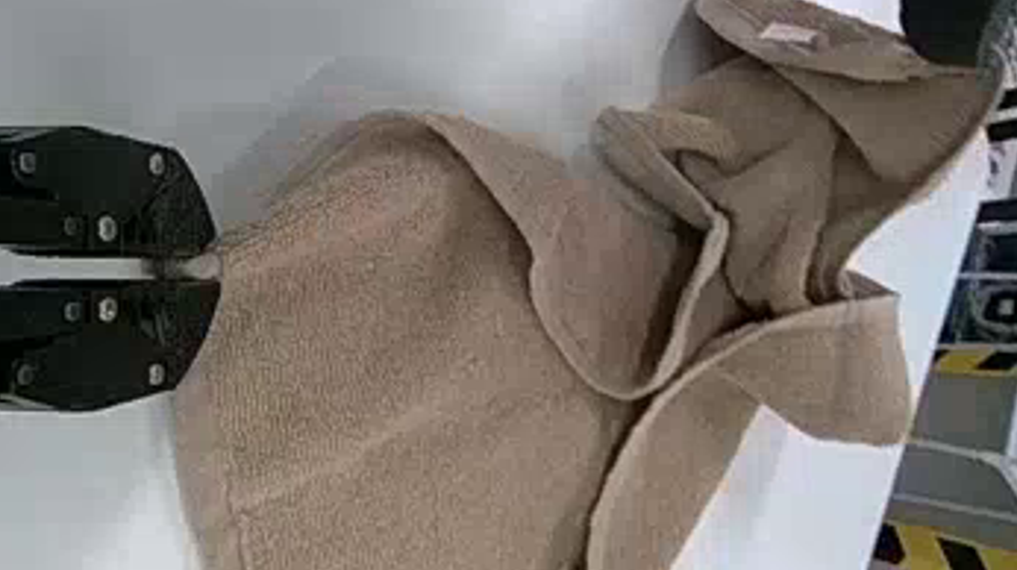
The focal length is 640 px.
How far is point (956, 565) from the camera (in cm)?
168.9
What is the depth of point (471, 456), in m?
0.269
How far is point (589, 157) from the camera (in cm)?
31.7
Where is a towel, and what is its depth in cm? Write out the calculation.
Position in the image: (512, 330)
Opposite edges: (189, 505), (944, 172)
Apparent size = √((944 − 189)² + (505 − 172)²) = 825 px
True size ≈ 32.9 cm
Depth = focal length × true size / apparent size = 640 × 32.9 / 825 = 25.5 cm
